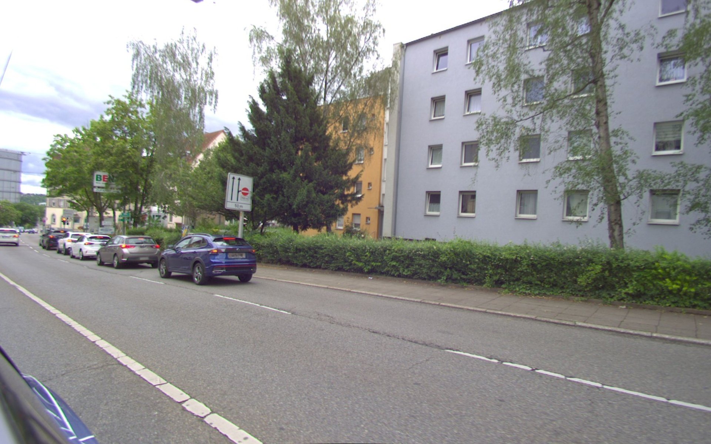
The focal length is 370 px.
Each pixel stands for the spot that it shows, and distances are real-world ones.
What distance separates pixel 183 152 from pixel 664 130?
2803 centimetres

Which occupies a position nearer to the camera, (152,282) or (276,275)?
(152,282)

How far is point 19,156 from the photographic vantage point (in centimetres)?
3004

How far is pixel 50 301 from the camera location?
27.5 feet

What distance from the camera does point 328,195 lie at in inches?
699

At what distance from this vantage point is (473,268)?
10.2 metres

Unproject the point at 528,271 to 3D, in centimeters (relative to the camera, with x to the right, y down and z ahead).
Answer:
(446, 124, 925)

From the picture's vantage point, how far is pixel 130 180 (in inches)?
1215

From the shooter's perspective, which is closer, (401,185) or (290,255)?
(290,255)

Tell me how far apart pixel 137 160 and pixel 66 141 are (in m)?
20.3

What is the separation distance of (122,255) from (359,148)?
12.1 m

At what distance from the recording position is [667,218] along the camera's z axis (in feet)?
49.0

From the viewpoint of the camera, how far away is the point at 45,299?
8.57m

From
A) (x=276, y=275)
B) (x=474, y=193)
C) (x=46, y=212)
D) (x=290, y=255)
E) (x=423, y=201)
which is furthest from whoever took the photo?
(x=46, y=212)

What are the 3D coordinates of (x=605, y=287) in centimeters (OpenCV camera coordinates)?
(578, 146, 835)

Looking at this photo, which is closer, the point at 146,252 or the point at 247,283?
the point at 247,283

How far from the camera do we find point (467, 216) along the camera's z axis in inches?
805

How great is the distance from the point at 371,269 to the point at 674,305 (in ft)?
25.3

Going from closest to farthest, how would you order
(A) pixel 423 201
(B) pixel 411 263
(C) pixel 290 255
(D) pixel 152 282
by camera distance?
(B) pixel 411 263 → (D) pixel 152 282 → (C) pixel 290 255 → (A) pixel 423 201

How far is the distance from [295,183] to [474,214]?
9.99 metres

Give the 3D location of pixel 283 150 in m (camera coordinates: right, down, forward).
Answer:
(-3.08, -3.17, 17.24)

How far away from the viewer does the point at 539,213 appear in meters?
17.8

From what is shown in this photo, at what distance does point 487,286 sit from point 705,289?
429cm
